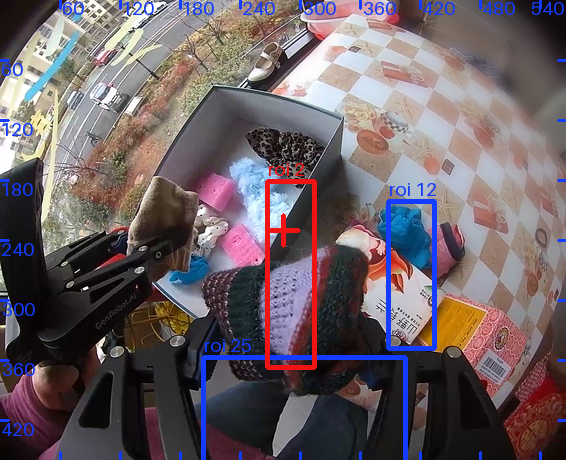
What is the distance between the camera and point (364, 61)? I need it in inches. 11.9 inches
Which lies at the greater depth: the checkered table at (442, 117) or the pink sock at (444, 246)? the checkered table
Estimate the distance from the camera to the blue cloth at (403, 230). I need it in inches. 8.2 inches
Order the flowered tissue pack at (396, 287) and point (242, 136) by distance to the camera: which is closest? the flowered tissue pack at (396, 287)
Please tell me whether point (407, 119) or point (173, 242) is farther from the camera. point (407, 119)
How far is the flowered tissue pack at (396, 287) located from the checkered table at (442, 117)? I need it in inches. 12.6 inches
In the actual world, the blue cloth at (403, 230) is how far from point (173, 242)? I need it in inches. 8.8 inches
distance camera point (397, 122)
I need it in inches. 11.3 inches
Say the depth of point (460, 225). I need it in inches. 10.0 inches
